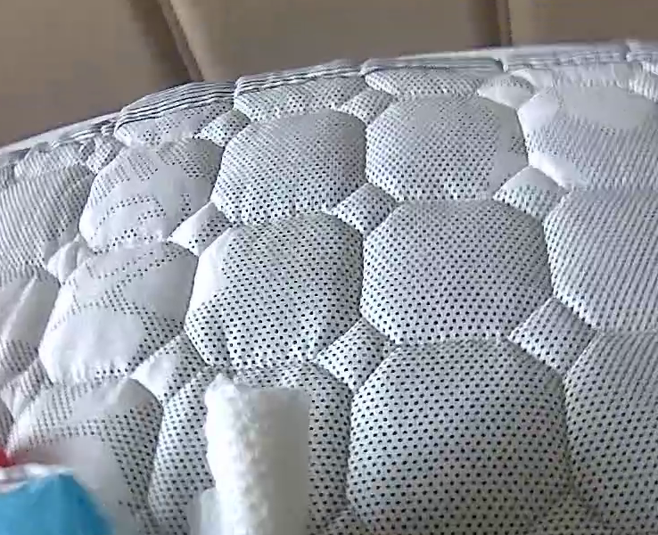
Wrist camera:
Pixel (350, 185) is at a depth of 28.0 centimeters.
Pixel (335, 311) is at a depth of 23.9 centimeters.
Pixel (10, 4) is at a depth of 33.8 centimeters.
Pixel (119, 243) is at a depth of 28.9 centimeters.
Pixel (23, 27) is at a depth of 35.0 centimeters.
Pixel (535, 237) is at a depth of 24.2 centimeters.
